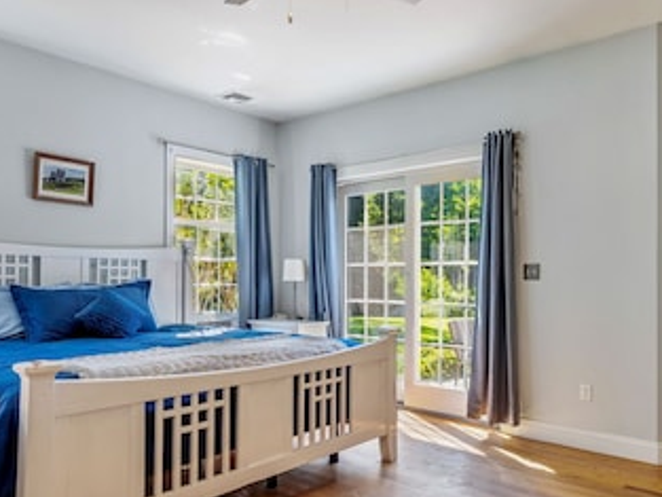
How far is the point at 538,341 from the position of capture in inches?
150

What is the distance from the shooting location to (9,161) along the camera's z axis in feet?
12.9

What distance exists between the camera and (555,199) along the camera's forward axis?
379 cm

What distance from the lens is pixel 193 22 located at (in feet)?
11.5

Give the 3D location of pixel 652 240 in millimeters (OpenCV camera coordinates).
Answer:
(1976, -46, 3334)

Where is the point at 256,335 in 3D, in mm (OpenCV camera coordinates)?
(-470, 571, 3632)

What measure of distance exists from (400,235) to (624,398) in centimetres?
214

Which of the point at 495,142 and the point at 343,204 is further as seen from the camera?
the point at 343,204

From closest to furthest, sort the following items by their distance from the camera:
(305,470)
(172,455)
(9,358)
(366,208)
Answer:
(172,455) → (9,358) → (305,470) → (366,208)

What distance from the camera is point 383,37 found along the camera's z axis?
12.0ft

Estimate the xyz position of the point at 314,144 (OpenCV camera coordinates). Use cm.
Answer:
(-15, -97, 540)

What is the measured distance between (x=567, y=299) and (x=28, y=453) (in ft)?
10.5

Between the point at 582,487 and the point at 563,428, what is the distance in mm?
821

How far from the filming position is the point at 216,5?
3274 mm

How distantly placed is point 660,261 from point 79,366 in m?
3.21

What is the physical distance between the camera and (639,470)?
311cm

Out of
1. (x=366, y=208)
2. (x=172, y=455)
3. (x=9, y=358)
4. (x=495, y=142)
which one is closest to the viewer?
(x=172, y=455)

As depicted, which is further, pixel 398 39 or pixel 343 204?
pixel 343 204

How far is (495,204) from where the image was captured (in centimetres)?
396

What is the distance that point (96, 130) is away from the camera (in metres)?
4.39

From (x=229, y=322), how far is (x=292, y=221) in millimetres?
1180

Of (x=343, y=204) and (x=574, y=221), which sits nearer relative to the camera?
(x=574, y=221)

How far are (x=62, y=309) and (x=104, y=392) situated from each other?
1687 mm
